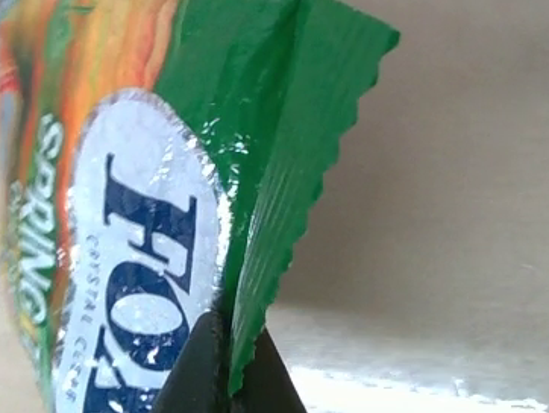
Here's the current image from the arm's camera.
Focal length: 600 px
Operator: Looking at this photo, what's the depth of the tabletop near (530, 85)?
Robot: 133 millimeters
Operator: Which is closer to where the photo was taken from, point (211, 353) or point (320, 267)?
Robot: point (211, 353)
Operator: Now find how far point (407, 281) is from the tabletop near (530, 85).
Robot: 56 millimeters
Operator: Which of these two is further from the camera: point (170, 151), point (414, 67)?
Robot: point (414, 67)
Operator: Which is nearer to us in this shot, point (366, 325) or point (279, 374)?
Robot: point (279, 374)
